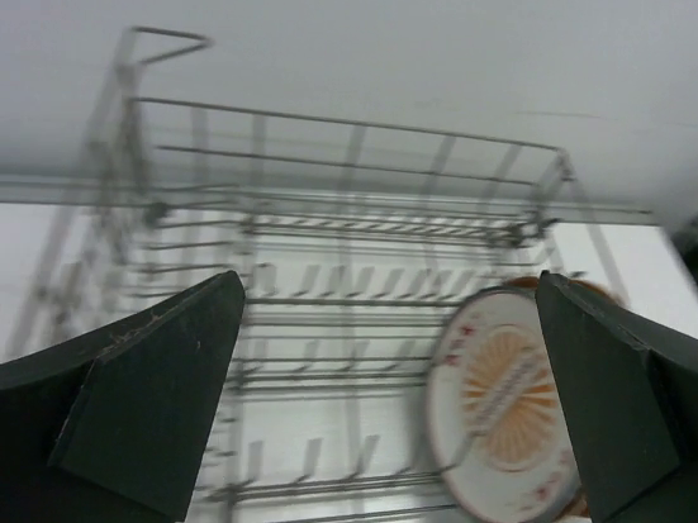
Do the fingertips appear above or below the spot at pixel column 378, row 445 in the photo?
Above
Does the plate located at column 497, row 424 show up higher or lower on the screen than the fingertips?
Lower
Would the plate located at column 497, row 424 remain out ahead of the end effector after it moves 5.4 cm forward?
Yes
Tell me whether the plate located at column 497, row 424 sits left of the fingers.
No
